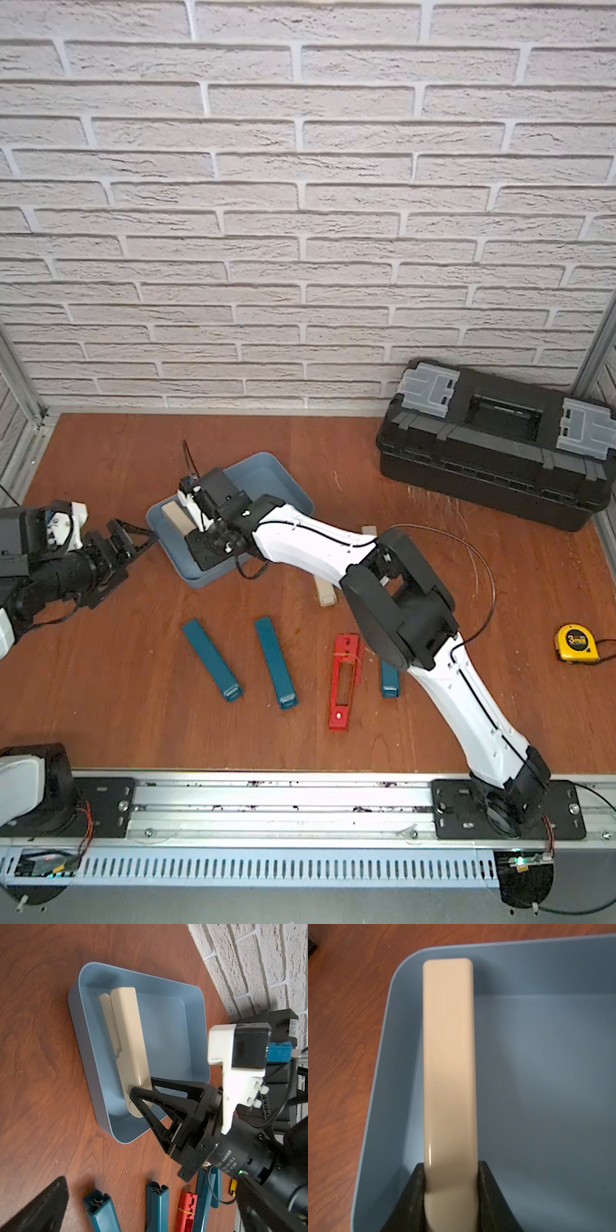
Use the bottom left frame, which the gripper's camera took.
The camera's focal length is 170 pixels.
How distant is the box at (167,1031) from the gripper fingertips?
1. 276 mm
2. 82 mm
3. 150 mm
4. 507 mm
1
